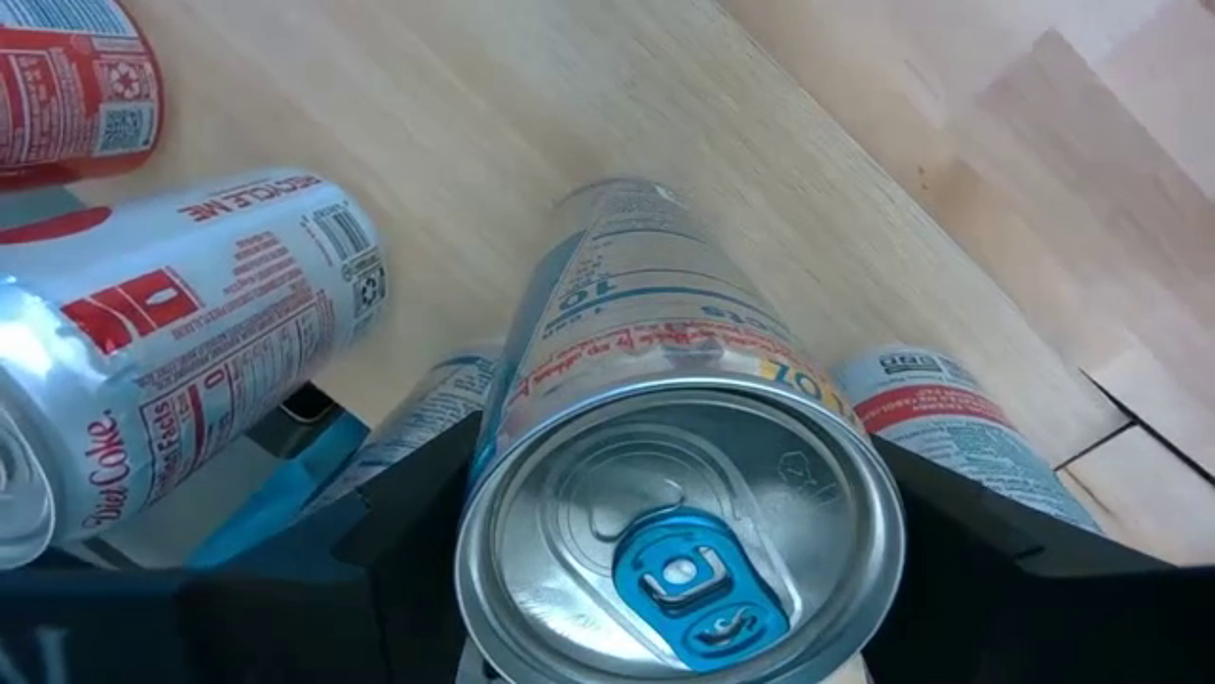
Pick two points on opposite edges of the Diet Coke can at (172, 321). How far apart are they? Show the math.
Real span ≈ 6.6 cm
Edges: (147, 199), (203, 465)
Span in pixels = sqrt((203 - 147)^2 + (465 - 199)^2) = 272 px
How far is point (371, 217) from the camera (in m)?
0.214
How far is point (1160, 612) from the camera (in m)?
0.045
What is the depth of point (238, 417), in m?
0.148
